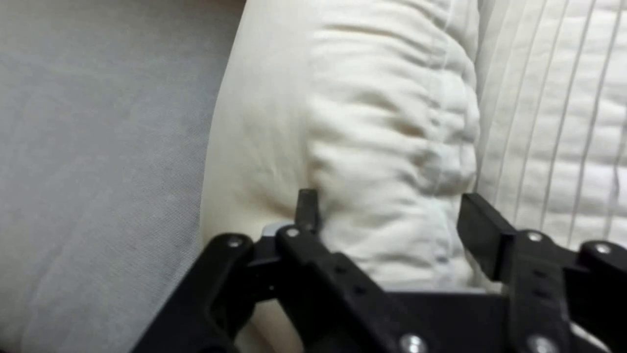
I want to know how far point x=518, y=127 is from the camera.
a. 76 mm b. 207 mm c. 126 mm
b
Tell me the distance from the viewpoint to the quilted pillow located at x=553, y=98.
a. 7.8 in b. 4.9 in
a
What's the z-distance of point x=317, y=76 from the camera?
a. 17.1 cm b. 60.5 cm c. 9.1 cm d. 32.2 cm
a
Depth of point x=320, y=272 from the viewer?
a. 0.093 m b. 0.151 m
a
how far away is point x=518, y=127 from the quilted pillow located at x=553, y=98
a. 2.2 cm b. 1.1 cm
a
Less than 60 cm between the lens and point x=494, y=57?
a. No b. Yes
b
